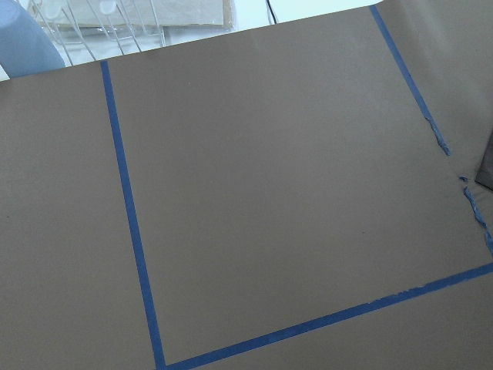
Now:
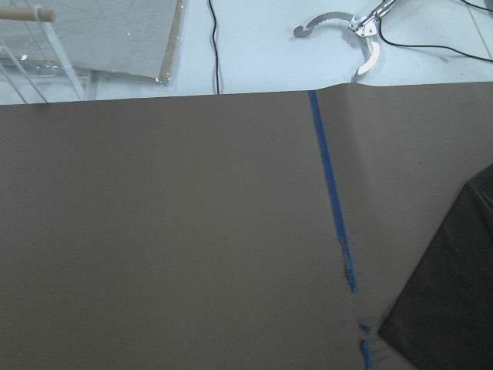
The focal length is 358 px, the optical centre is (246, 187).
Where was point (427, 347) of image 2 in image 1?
out of view
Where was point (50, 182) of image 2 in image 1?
[181, 111]
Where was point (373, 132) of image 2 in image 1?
[432, 30]
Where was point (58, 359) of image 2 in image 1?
[232, 238]
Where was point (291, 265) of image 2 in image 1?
[393, 143]
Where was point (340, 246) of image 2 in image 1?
[428, 122]
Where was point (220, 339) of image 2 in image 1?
[353, 205]
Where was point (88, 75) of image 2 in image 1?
[161, 32]
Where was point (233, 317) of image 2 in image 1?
[359, 188]
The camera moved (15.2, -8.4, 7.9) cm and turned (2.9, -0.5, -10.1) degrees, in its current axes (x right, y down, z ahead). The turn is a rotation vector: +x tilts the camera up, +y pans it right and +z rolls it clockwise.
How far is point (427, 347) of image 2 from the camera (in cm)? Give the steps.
Match in image 1: out of view, so can't triangulate
Depth by eye ≈ 36.9 cm
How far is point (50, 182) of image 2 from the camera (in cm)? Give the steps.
Match in image 1: (181, 111)
Lens distortion: small
Without the rotation = (181, 111) rotated by (-2.9, 0.5, 10.1) degrees = (197, 120)
Shift in x = 197 - 50 = 147 px
Pixels from centre = 197 - 246 = -49 px
Depth = (focal length * move right - pixels from centre * move ahead) / shift = (358 * 15.2 - (-49) * 7.9) / 147 = (5441.6 - (-387.1)) / 147 = 5828.7 / 147 = 39.7 cm
